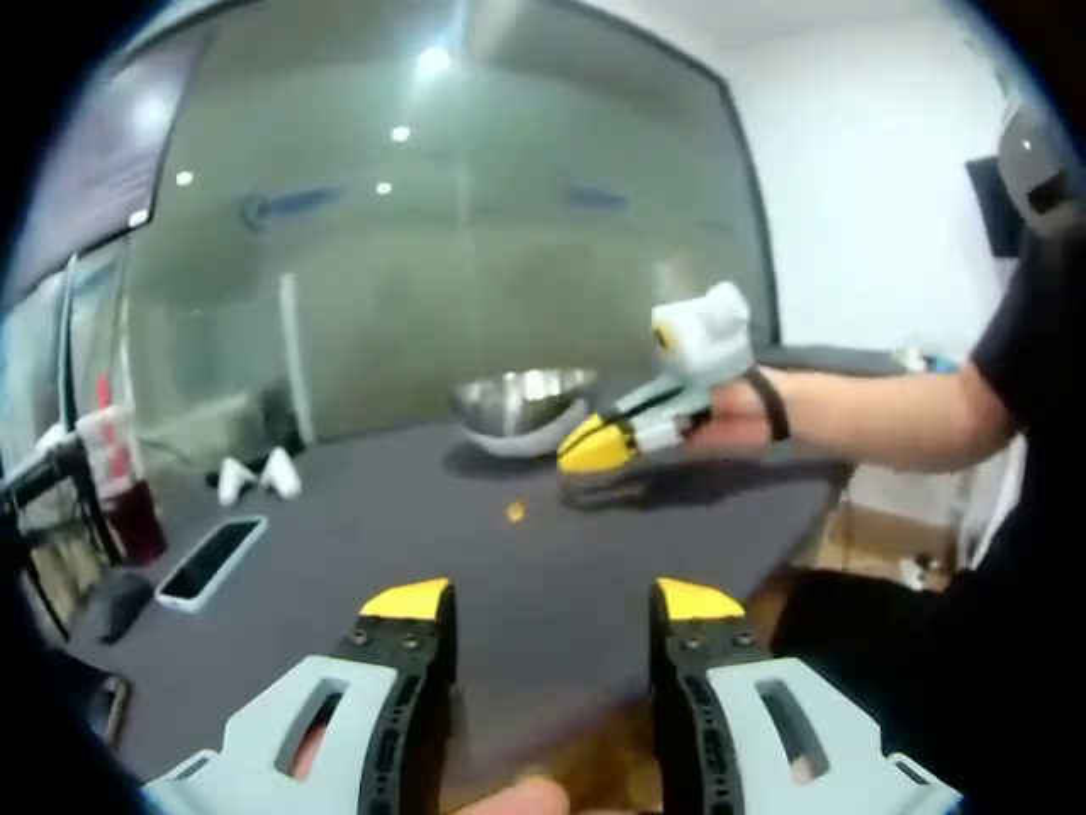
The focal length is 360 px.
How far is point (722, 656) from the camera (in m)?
0.062
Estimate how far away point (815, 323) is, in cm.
123.6
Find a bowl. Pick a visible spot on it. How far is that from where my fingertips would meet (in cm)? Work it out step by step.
Where the fingertips would meet: pixel (546, 551), depth ≈ 12.4 cm
Bowl: pixel (518, 415), depth ≈ 38.0 cm
Ahead = object depth - fingertip depth = 38.0 - 12.4 = 25.6 cm
Right of the fingertips ≈ -3.5 cm
Down from the fingertips ≈ -4.8 cm
Distance = √(ahead² + right² + down²) = √(25.6² + (-3.5)² + (-4.8)²) = 26.3 cm
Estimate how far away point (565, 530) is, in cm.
27.8
